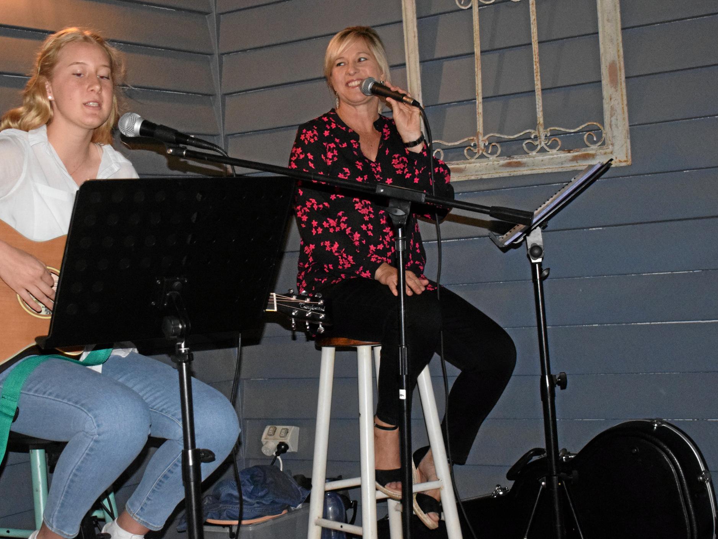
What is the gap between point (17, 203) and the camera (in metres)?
2.09

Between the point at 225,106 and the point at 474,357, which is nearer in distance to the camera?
the point at 474,357

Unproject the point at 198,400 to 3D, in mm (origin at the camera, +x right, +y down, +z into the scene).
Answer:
(-390, 319, 2100)

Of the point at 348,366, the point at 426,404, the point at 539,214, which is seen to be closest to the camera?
the point at 539,214

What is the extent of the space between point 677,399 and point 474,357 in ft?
2.00

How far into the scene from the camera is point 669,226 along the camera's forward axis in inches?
102

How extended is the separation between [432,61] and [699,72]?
80cm

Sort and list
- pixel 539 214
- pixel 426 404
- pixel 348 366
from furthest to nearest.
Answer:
pixel 348 366 > pixel 426 404 > pixel 539 214

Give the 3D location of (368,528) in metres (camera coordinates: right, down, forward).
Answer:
(0.02, 0.67, 2.28)

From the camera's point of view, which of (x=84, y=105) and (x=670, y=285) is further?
(x=670, y=285)

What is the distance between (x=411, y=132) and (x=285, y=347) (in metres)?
1.02

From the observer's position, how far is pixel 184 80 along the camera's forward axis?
3.06 m

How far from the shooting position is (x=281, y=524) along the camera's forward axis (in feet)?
8.95

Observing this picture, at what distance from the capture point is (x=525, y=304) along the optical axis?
2762mm

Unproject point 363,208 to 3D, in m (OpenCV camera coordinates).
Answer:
(0.01, -0.18, 2.65)

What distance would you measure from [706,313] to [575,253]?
40 centimetres

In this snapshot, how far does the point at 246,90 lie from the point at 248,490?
1.41 meters

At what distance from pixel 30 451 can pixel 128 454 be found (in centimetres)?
42

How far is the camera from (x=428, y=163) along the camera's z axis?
2577 millimetres

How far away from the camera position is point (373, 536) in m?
2.28

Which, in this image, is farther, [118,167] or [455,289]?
[455,289]

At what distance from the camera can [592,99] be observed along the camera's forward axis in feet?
8.73

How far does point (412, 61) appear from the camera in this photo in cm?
285
